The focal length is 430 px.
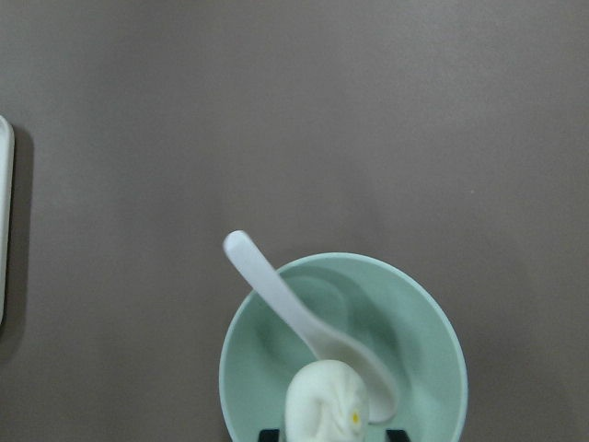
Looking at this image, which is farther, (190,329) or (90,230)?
(90,230)

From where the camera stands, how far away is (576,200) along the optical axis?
0.930 feet

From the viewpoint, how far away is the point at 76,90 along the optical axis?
0.390 metres

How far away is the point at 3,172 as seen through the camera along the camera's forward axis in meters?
0.371

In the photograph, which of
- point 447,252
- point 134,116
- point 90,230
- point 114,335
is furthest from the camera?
point 134,116

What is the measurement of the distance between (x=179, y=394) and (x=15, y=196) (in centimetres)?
22.8

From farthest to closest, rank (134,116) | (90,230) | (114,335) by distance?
1. (134,116)
2. (90,230)
3. (114,335)

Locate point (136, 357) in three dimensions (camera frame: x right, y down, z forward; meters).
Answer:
(-0.116, 0.100, 0.309)

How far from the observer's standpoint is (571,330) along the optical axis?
0.859 ft

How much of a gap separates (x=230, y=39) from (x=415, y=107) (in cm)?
17.3

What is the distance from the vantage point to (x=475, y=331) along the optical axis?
27.2 centimetres

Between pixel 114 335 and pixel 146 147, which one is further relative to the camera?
pixel 146 147

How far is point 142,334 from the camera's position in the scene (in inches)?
12.34

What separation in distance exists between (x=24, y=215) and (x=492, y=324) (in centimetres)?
37.5

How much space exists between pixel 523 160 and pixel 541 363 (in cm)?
13.5

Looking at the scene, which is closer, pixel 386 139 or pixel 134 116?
pixel 386 139

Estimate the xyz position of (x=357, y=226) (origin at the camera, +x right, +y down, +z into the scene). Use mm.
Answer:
(45, 5, 306)

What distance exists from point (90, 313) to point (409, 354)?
23.6 cm

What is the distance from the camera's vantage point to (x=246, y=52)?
0.366 meters

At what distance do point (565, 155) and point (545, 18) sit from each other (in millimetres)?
113

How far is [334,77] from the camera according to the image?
1.128ft

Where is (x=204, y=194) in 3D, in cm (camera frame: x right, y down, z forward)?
(-7.2, -2.0, 33.6)

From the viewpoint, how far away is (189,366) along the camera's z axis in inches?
11.82
